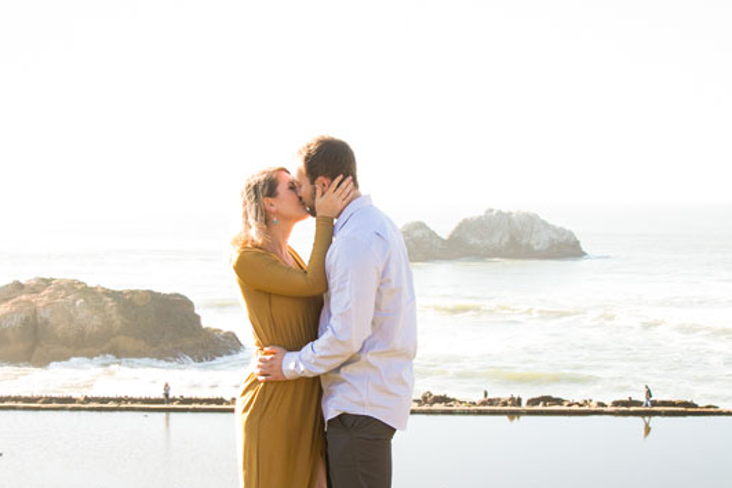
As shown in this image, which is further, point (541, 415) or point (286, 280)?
point (541, 415)

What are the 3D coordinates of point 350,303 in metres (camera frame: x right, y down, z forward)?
(-0.06, 0.23, 3.40)

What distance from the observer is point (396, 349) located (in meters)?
3.54

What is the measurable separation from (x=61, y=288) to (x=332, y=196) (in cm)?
4506

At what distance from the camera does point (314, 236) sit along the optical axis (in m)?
3.57

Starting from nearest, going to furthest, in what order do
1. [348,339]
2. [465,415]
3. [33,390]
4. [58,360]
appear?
1. [348,339]
2. [465,415]
3. [33,390]
4. [58,360]

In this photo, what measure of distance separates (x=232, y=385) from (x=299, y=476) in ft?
101

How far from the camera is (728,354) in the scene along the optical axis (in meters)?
39.4

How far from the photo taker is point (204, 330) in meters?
43.7

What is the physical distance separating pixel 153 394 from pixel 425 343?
15.8 metres

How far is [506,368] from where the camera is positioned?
122 ft

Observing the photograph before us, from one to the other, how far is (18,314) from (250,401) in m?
43.6

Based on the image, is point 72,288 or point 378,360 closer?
point 378,360

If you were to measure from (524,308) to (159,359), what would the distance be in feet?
80.9

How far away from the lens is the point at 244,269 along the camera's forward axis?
3634 mm

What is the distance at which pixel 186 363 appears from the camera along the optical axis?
40.4 metres

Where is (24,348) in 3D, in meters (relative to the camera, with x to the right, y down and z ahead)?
(-16.35, 4.99, 43.18)

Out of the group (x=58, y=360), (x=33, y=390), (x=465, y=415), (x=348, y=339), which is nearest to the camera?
(x=348, y=339)

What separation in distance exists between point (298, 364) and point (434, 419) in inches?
878

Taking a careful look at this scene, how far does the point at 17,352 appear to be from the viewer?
43064 millimetres

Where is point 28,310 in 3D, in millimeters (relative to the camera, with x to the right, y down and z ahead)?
(-16517, 3287, 44287)

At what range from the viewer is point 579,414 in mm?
26255
